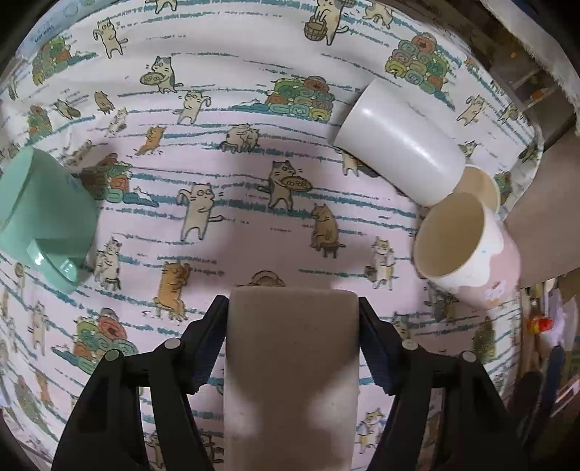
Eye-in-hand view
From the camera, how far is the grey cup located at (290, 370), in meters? The camera is 0.08 meters from the grey cup located at (290, 370).
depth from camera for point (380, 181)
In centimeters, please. About 21 centimeters from the camera.
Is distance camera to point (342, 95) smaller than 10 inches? Yes
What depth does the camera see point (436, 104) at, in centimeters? Approximately 17 centimeters.
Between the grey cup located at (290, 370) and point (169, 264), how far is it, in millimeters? Straight line: 115 millimeters.
